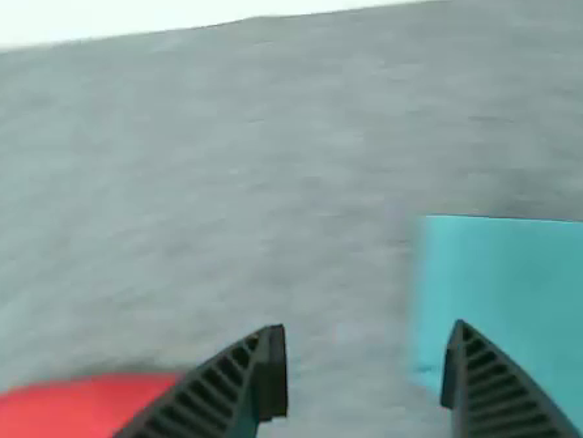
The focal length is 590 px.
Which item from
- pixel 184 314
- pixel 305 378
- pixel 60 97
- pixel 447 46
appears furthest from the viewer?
pixel 60 97

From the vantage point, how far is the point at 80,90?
1.533ft

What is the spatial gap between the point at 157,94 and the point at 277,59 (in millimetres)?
94

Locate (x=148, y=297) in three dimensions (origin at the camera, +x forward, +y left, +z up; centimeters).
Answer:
(38.7, 9.3, -5.1)

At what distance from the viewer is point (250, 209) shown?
39.9 cm

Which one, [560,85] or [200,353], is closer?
[200,353]

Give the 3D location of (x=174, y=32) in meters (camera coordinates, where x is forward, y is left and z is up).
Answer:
(0.476, 0.092, 0.147)

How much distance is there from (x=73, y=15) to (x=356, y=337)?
329 millimetres

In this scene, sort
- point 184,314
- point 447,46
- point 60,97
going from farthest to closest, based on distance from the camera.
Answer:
1. point 60,97
2. point 447,46
3. point 184,314

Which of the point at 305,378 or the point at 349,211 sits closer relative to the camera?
the point at 305,378

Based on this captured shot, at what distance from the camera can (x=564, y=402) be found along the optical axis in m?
0.316

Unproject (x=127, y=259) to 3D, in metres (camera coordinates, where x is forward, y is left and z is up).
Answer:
(0.401, 0.110, -0.027)

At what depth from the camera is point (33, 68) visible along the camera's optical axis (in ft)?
1.592

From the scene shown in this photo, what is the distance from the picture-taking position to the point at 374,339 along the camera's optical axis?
0.349 metres

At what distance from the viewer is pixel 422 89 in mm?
415

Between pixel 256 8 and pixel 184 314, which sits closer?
pixel 184 314

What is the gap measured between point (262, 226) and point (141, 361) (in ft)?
0.373

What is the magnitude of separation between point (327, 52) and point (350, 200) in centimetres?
12.3

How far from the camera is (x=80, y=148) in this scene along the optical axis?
44.5cm

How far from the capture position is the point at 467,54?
0.420 metres

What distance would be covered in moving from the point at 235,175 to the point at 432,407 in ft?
0.653

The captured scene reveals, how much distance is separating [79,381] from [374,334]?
171mm

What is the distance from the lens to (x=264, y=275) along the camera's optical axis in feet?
1.240
